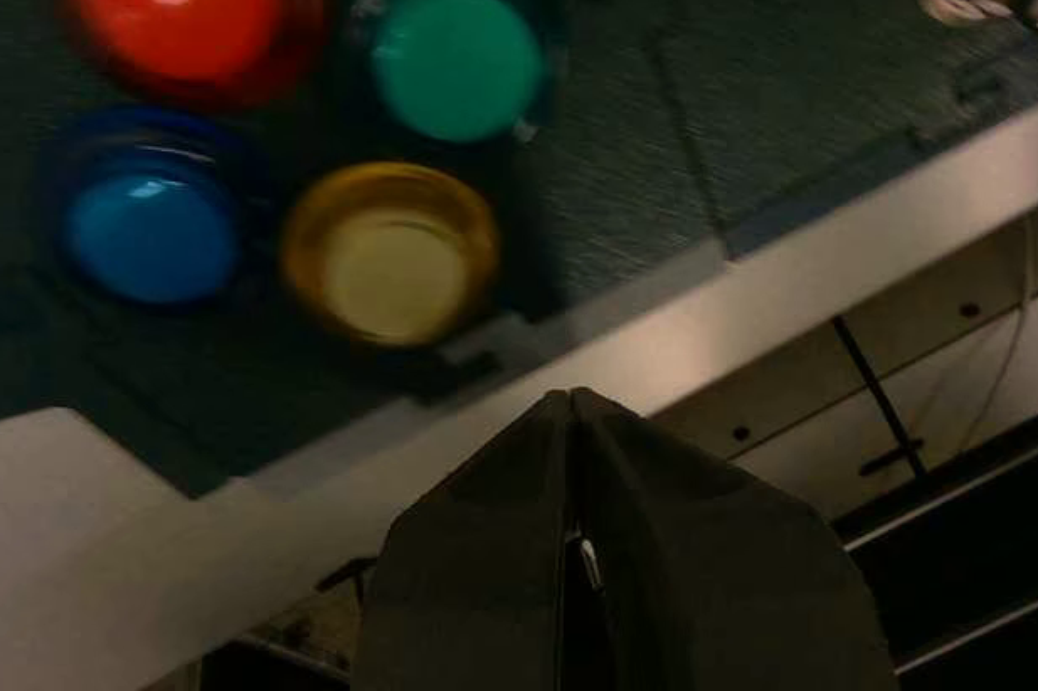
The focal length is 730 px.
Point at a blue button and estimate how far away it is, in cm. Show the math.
Pixel: (150, 232)
Edges: (64, 237), (238, 237)
Size in the image = 238 − 64 = 174 px
Physical size ≈ 2.3 cm
Distance = focal length × physical size ÷ size in the image = 730 × 2.3 ÷ 174 = 9.6 cm
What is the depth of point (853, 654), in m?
0.069
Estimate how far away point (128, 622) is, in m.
0.286
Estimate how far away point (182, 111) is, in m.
0.100
